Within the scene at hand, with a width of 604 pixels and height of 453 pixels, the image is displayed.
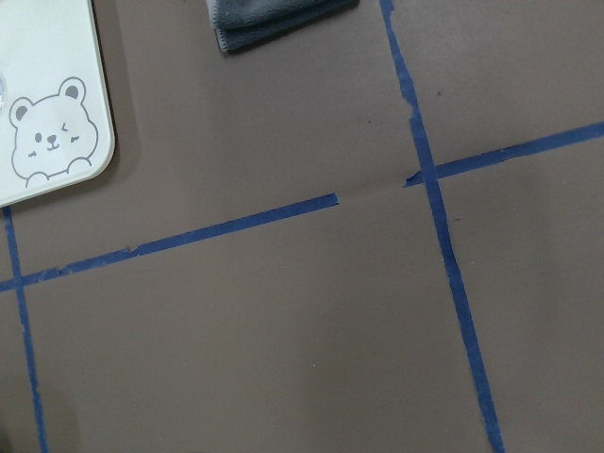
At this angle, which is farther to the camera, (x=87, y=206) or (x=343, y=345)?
(x=87, y=206)

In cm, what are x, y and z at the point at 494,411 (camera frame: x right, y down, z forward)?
(13.6, 13.3, 31.1)

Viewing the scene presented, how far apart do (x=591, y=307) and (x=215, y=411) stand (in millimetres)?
297

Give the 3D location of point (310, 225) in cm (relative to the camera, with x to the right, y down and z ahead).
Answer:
(0.6, 0.0, 35.2)

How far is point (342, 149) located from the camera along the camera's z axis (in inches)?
13.68

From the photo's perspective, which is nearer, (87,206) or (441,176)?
(441,176)

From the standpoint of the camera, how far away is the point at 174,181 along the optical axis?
1.265ft

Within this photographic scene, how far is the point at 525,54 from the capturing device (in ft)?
1.034

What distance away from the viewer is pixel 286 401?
1.152ft

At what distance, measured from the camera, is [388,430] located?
329mm

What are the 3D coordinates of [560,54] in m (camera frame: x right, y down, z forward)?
(0.183, -0.122, 0.309)

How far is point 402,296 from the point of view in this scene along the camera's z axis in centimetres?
33.1

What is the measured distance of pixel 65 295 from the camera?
41.1 centimetres

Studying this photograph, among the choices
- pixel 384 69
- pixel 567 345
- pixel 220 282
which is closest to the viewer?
pixel 567 345

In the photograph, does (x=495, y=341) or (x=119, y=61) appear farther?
(x=119, y=61)

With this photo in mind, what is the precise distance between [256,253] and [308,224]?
0.051 m

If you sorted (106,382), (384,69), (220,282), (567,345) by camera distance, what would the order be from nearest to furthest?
(567,345) < (384,69) < (220,282) < (106,382)

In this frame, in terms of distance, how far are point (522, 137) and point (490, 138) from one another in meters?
0.021

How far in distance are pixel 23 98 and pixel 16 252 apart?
15.3cm

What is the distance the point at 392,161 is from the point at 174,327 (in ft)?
0.759

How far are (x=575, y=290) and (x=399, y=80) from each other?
197 millimetres

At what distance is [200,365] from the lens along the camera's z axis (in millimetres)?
372

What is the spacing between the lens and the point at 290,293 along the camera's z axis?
0.354 meters
